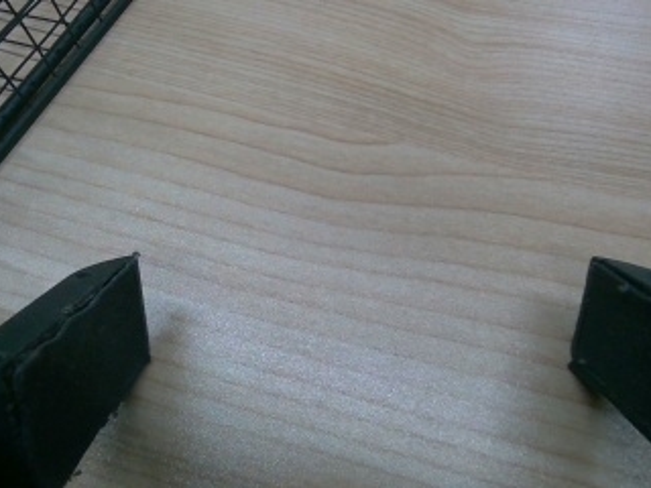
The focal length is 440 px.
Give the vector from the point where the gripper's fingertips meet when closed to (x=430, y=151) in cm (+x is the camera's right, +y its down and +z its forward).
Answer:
(2.1, -3.2, 0.8)

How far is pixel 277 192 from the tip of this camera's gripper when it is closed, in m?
0.028

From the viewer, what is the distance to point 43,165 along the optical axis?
0.386 feet

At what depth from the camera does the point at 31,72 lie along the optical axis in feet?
0.417

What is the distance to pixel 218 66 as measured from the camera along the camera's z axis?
5.30 inches

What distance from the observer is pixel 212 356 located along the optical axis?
9.5 centimetres

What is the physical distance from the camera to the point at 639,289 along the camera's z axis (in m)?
0.069

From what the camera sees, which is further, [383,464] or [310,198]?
[310,198]

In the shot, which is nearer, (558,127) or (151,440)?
(151,440)

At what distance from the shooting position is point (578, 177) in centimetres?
11.7

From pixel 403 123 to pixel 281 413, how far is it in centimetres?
8.3

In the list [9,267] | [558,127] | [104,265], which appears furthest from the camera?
[558,127]

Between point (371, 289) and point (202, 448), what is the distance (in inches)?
1.91

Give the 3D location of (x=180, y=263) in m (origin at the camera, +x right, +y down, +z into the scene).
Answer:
(-0.035, 0.005, 0.105)

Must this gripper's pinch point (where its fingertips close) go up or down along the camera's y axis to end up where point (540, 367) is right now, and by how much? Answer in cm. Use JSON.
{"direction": "down", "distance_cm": 2.0}

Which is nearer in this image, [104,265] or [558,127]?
[104,265]

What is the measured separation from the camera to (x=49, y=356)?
0.190ft

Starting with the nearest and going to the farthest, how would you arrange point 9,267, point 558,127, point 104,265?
point 104,265, point 9,267, point 558,127

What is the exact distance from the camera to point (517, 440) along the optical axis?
88 mm

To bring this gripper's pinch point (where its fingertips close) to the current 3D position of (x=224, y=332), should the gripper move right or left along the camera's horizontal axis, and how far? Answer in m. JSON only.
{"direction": "left", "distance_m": 0.030}

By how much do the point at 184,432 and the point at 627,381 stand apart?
3.20 inches

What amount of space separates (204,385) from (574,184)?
10.4 cm

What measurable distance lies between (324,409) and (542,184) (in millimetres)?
80

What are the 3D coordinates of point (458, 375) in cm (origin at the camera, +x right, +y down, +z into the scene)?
(2.8, 2.8, 9.4)

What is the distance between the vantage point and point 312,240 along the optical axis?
10.8 centimetres

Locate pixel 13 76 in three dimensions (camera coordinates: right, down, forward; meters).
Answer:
(-0.094, -0.050, 0.130)

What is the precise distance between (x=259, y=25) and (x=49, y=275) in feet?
0.322
